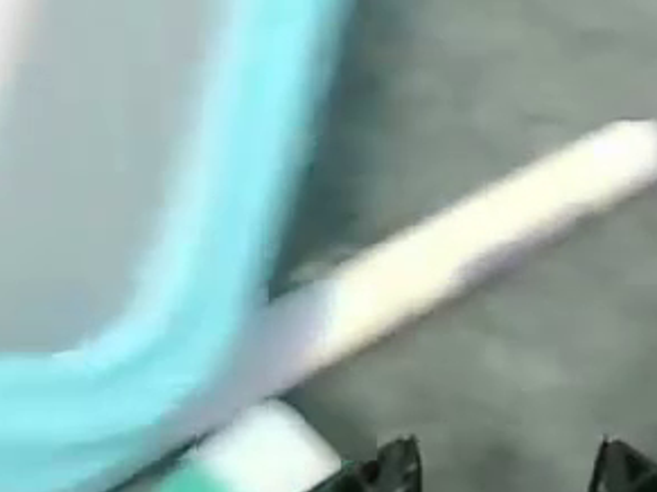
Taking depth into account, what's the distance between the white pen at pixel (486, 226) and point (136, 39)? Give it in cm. 6.2
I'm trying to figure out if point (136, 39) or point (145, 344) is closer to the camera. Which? point (145, 344)
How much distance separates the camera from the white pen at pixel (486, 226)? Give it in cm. 16.4
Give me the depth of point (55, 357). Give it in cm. 13.9
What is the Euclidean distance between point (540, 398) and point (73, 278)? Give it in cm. 7.3
